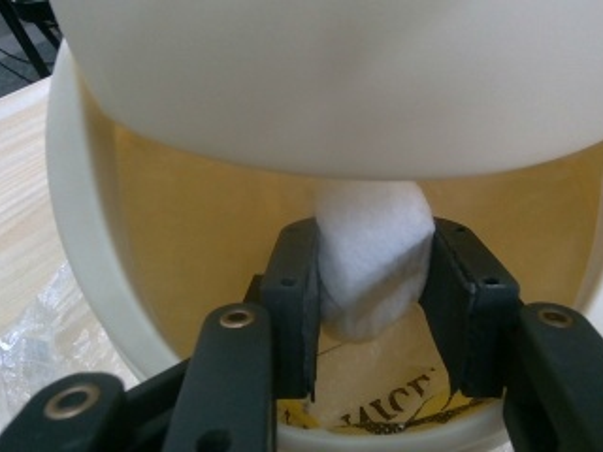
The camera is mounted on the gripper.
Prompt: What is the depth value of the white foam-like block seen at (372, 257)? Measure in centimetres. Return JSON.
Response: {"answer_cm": 9.3}

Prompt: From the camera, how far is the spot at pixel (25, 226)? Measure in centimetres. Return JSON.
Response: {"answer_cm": 25.1}

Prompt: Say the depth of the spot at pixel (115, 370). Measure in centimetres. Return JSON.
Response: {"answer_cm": 20.6}

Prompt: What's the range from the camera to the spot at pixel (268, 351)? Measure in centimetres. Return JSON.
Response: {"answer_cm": 6.3}

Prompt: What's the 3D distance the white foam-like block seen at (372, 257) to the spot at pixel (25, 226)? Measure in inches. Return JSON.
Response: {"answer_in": 9.4}

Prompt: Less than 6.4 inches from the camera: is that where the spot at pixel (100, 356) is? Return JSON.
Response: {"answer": false}

